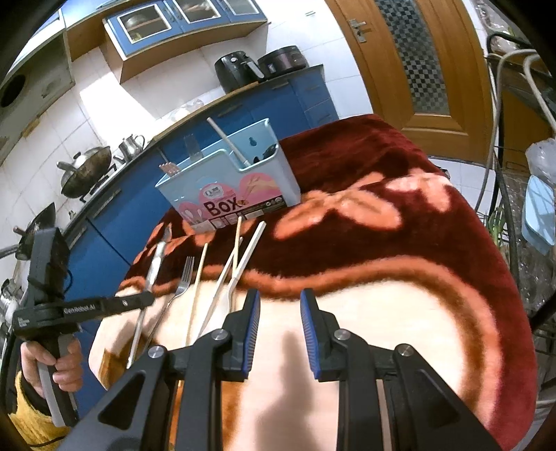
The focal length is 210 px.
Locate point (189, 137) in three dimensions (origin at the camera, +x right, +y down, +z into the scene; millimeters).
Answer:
(-136, -158, 277)

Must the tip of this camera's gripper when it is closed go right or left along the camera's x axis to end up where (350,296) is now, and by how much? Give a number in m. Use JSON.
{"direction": "right", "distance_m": 0.052}

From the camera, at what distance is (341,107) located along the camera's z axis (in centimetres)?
131.0

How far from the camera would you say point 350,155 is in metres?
0.299

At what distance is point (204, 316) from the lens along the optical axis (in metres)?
0.198

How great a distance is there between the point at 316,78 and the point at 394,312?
5.095ft

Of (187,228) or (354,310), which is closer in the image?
(354,310)

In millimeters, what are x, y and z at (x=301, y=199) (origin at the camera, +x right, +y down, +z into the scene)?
(34, -62, 312)

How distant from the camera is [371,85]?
1021 mm

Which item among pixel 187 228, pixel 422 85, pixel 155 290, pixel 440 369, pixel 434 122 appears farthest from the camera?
pixel 434 122

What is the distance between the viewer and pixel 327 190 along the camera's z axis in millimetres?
294

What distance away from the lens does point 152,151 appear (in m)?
0.650

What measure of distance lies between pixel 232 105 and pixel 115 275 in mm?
889

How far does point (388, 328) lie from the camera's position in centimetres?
11.9

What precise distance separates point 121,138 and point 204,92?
2.099ft

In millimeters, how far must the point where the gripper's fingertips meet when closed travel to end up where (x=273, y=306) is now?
48

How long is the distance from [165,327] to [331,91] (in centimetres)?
166.4

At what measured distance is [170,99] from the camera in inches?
39.34

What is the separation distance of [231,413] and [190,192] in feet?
0.872

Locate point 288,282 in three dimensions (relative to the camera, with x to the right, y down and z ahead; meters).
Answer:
(0.009, 0.036, 0.184)

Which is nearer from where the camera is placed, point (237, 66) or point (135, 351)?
point (135, 351)

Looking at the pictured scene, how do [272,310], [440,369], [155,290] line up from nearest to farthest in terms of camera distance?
[440,369] < [272,310] < [155,290]

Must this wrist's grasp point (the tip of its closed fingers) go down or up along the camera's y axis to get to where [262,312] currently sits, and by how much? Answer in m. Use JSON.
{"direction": "down", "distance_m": 0.024}

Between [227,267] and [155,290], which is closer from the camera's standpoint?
[227,267]

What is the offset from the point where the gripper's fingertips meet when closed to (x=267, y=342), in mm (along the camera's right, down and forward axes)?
(-10, 42, 23)

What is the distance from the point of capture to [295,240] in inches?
8.64

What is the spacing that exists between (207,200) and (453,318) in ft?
0.985
